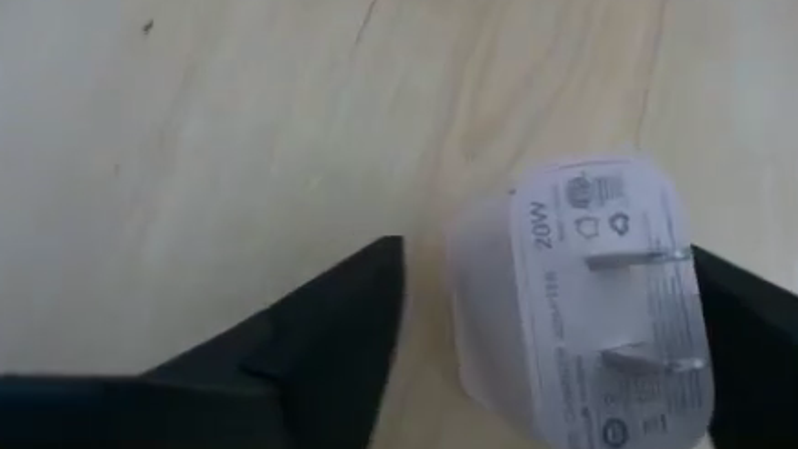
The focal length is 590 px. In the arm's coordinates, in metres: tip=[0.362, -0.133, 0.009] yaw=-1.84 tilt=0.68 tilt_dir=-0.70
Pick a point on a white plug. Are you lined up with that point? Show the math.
White plug: at (590, 307)
Going straight down, the gripper lands at: (531, 263)
Gap right in the picture ≈ -0.005 m, after correcting for the viewing angle (in raw pixels, the point is right of the landing spot)
Gap up in the picture ≈ -0.009 m
Picture right, in the arm's axes = (cos(yaw), sin(yaw)) = (cos(-1.84), sin(-1.84)) = (-0.266, -0.964)
Picture up, in the arm's axes = (-sin(yaw), cos(yaw)) = (0.964, -0.266)
Move = gap right × picture right + gap up × picture up = -0.005 × (-0.266, -0.964) + (-0.009) × (0.964, -0.266) = (-0.007, 0.007) m
Goal = tip + move = (0.362, -0.133) + (-0.007, 0.007) = (0.355, -0.126) m
Distance to move = √((-0.007)² + 0.007²) = 0.010 m
Lined up (within 0.02 m)? 0.010 < 0.02, so yes
